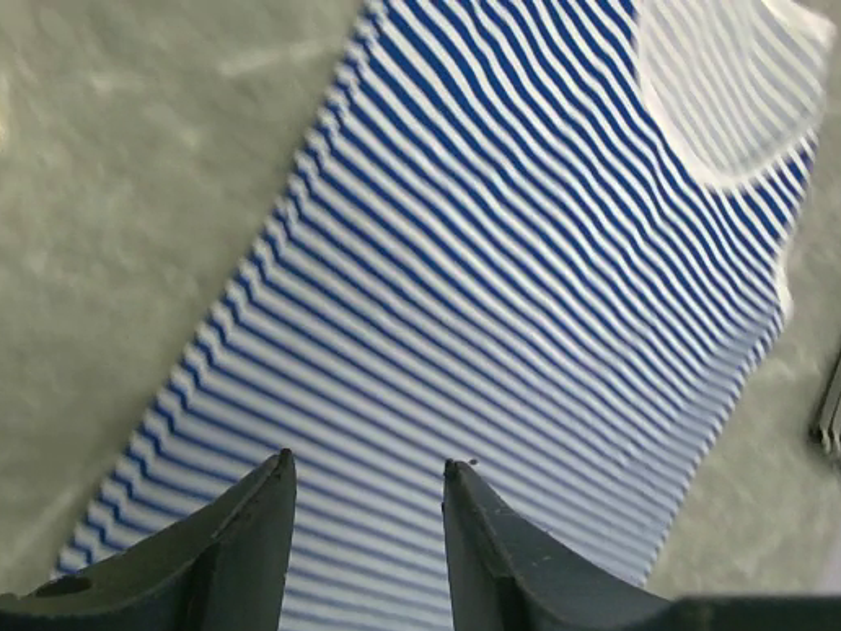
Relative to the gripper, the striped fabric at 491,273 is on the right.
The forward distance from the fingertips along the tool axis to the striped fabric at 491,273 is 17.0 cm.
